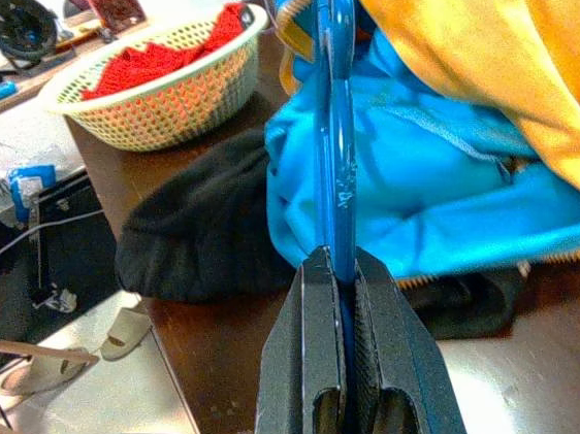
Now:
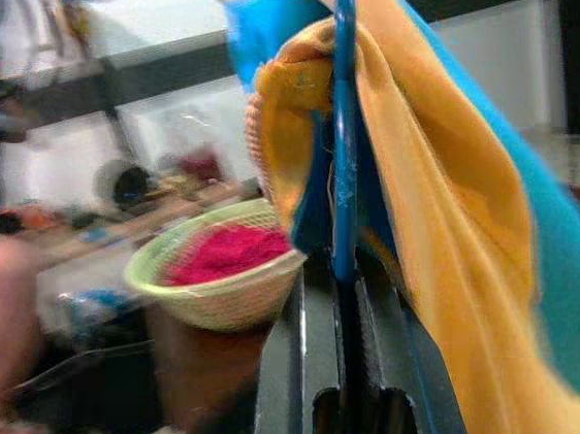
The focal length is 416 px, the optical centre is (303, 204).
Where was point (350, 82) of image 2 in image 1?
moved
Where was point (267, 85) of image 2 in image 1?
moved
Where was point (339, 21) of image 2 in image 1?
out of view
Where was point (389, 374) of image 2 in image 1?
on the gripper
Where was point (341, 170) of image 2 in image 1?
moved
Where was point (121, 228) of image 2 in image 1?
[35, 81]
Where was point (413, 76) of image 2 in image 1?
out of view
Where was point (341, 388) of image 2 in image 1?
on the gripper
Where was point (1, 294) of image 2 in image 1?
out of view
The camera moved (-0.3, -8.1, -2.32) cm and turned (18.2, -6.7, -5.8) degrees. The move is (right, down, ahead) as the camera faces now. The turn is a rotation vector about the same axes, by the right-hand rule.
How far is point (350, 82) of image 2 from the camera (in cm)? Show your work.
In image 1: it moved, so can't triangulate
Depth by eye ≈ 9.5 cm
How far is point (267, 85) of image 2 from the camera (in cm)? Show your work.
In image 1: it moved, so can't triangulate
Depth by eye ≈ 10.5 cm
